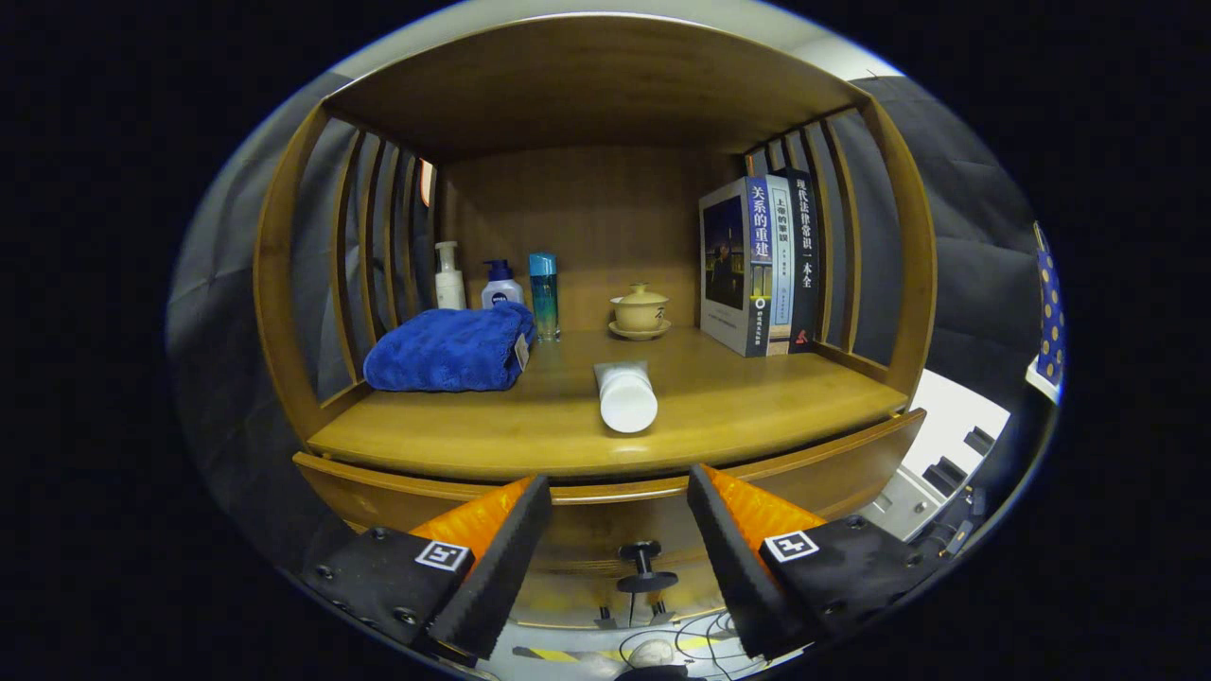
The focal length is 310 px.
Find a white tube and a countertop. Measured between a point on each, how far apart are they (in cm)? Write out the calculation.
White tube: at (626, 397), depth ≈ 20.9 cm
Countertop: at (454, 430), depth ≈ 20.9 cm
Offset in the image plane ≈ 13.5 cm
Depth offset = 20.9 − 20.9 = 0.0 cm
Distance = √(offset in the image plane² + depth offset²) = √(13.5² + 0.0²) = 13.5 cm
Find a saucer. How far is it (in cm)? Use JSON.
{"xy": [640, 335], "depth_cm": 42.2}
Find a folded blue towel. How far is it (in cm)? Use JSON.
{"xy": [449, 348], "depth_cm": 27.0}
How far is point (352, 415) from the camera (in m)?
0.207
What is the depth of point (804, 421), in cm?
19.7
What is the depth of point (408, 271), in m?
0.364
